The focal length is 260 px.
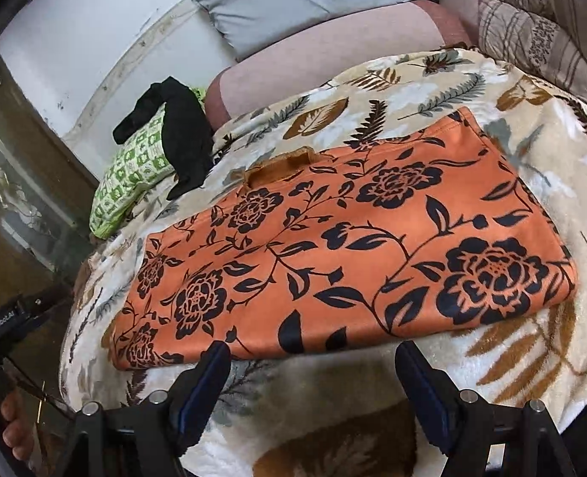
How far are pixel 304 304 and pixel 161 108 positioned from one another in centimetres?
82.5

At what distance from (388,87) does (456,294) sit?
50.0 cm

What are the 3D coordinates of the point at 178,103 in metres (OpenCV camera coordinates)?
(-0.350, -0.420, 0.667)

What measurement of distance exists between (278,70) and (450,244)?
26.22 inches

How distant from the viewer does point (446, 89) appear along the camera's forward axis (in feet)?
1.16

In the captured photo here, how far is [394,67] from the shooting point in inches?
19.34

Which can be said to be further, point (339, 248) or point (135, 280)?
point (135, 280)

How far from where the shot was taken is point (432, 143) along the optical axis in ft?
0.77

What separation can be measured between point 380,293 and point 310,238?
7.9 centimetres

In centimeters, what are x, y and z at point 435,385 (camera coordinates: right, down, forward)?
(4.8, 4.9, 6.8)

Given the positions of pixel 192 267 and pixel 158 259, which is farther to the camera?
pixel 158 259

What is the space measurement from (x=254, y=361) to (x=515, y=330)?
0.20 meters

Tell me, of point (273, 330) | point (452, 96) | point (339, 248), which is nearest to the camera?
point (273, 330)

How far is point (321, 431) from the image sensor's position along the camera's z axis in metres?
0.14

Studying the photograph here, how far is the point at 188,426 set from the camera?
0.201ft

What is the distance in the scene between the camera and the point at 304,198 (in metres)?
0.28

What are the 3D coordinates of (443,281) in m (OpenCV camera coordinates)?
(0.087, 0.023, 0.132)

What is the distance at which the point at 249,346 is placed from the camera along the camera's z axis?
16.8cm

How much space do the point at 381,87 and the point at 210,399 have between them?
0.60 m

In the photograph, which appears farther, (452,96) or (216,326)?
(452,96)

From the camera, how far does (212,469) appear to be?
0.16 meters

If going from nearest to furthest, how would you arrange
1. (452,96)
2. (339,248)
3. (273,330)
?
1. (273,330)
2. (339,248)
3. (452,96)

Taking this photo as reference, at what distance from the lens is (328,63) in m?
0.56
